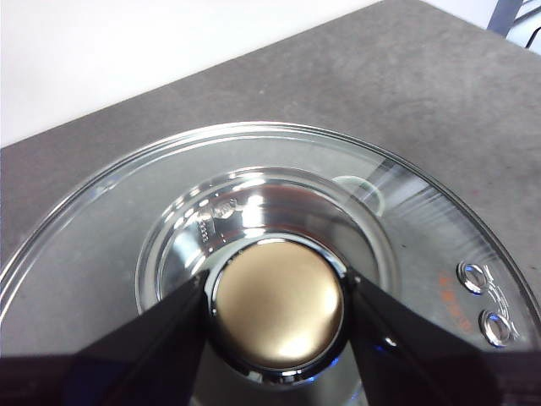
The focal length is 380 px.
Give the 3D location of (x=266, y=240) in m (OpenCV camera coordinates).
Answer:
(-0.003, 0.011, 0.116)

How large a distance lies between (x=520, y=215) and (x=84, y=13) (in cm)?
71.9

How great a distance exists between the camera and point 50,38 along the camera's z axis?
0.580 metres

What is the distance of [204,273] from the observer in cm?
12.5

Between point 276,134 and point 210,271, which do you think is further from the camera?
point 276,134

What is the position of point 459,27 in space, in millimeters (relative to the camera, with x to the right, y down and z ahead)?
(438, -422, 923)

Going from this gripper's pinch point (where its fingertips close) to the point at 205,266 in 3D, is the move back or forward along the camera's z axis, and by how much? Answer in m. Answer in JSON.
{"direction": "forward", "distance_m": 0.037}

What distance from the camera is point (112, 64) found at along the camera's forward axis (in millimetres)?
674

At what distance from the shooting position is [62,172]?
0.613 m

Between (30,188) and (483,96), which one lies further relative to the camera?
(483,96)

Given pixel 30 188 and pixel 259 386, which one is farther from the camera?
pixel 30 188

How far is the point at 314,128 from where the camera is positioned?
21.6 centimetres

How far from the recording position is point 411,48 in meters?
0.859

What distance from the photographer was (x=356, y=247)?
19.2 cm

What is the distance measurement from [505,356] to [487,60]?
0.936m

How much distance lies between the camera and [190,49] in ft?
2.485

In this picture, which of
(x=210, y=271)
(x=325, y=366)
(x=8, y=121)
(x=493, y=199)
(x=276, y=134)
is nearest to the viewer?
(x=325, y=366)

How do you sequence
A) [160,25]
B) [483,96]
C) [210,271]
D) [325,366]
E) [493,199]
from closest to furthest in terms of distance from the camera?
1. [325,366]
2. [210,271]
3. [493,199]
4. [160,25]
5. [483,96]

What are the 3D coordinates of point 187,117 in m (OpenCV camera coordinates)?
(-0.163, -0.156, 0.702)

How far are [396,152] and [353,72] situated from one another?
0.247 meters

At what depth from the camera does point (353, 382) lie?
4.96 inches

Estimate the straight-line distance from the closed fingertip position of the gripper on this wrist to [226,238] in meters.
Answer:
0.068

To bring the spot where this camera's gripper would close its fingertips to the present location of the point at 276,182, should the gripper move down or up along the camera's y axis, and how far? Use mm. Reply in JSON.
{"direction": "up", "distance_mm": 38}

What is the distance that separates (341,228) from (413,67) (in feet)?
2.395

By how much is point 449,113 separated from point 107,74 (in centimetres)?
61.9

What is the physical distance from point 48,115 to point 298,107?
0.437 meters

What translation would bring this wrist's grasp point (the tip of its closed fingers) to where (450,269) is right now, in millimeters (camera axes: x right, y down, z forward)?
(81, 4, 46)
